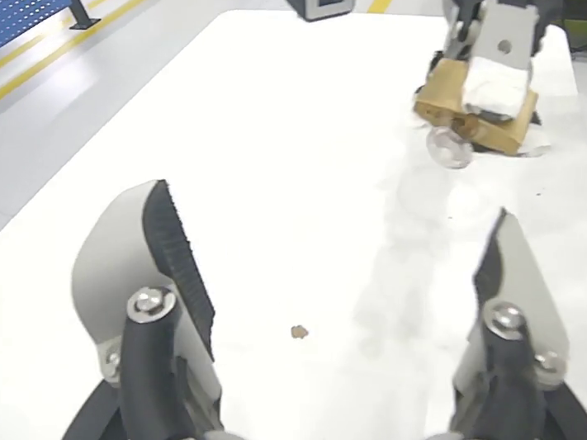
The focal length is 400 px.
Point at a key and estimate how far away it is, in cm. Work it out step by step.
Position in the image: (447, 145)
Opposite edges: (428, 134), (468, 165)
Apparent size = √((468 − 428)² + (165 − 134)²) = 51 px
Actual size ≈ 2.0 cm
Depth = focal length × actual size / apparent size = 400 × 2.0 / 51 = 15.7 cm
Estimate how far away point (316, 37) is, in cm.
63.1
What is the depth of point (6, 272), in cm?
36.7
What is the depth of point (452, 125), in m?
0.152
